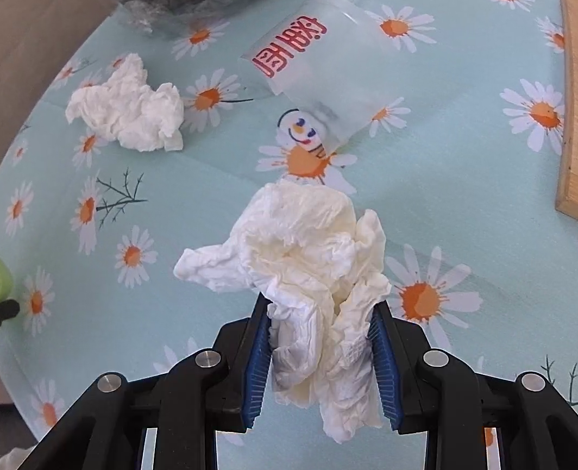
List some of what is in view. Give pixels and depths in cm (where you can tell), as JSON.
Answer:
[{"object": "round table", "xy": [453, 189], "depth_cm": 16.5}, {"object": "clear plastic cup", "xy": [317, 70]}, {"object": "crumpled white tissue", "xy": [127, 113], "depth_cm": 21.7}]

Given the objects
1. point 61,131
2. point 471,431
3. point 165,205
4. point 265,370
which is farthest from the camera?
point 61,131

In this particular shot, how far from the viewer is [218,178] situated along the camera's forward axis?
8.25 inches

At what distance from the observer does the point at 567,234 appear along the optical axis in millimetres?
137

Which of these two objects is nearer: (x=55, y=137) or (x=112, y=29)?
(x=55, y=137)

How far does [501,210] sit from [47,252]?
34.4 cm

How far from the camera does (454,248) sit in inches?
6.11

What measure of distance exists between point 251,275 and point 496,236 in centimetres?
12.8

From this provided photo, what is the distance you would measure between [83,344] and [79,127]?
21.8 cm

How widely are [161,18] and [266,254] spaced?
27.4cm

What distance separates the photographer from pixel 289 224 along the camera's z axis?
110 millimetres

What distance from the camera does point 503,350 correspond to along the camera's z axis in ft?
0.43

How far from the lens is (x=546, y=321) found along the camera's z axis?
0.421 feet

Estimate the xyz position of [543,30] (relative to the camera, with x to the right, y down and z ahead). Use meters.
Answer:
(0.209, -0.168, 0.177)

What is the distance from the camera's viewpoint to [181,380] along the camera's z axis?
2.84 inches

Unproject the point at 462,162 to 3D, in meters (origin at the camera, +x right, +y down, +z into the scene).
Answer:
(0.098, -0.040, 0.168)

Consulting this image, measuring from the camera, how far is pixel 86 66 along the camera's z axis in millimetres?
339

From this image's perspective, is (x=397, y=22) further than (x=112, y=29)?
No
